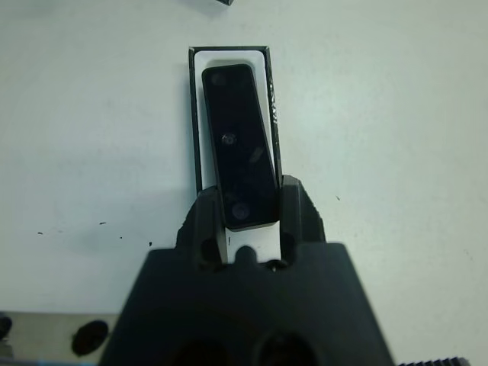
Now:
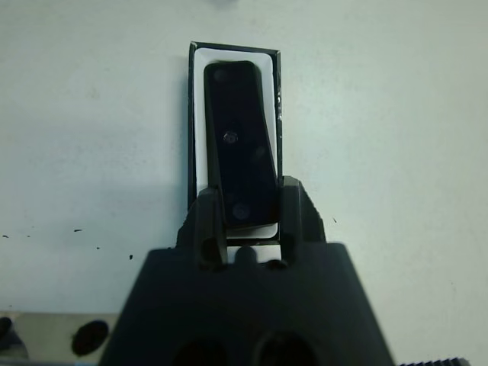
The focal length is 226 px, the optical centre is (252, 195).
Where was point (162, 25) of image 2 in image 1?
[162, 36]
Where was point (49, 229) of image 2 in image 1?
[75, 226]
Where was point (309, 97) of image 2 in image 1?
[304, 86]
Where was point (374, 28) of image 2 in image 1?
[359, 16]
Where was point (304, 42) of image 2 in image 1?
[294, 36]
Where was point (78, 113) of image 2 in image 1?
[95, 121]
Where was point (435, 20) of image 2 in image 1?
out of view
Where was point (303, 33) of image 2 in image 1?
[292, 28]
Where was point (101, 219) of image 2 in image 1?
[121, 214]
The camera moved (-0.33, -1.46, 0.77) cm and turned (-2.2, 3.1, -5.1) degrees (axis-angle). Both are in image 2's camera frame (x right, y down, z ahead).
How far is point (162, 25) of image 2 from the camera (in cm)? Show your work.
Match in image 1: (162, 36)
Lens distortion: small
Without the rotation = (162, 36) rotated by (2.2, -3.1, 5.1) degrees = (160, 10)
Disparity in y = 10 - 25 = -15 px
Pixels from centre = 10 - 195 = -185 px
Depth = (focal length · move down - pixels from centre · move ahead) / disparity = (226 · (-1.46) - (-185) · 0.77) / (-15) = (-329.96 - (-142.45)) / (-15) = -187.51 / (-15) = 12.5 cm
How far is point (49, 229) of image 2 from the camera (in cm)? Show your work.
Match in image 1: (75, 226)
Lens distortion: small
Without the rotation = (75, 226) rotated by (2.2, -3.1, 5.1) degrees = (53, 201)
Disparity in y = 201 - 229 = -28 px
Pixels from centre = 201 - 195 = 6 px
Depth = (focal length · move down - pixels from centre · move ahead) / disparity = (226 · (-1.46) - 6 · 0.77) / (-28) = (-329.96 - 4.62) / (-28) = -334.58 / (-28) = 11.9 cm
